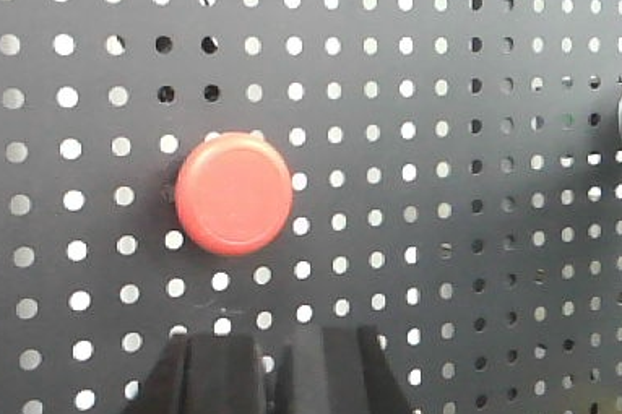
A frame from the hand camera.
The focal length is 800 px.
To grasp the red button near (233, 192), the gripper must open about 3.8 cm.
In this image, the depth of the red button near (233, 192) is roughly 25.3 cm.
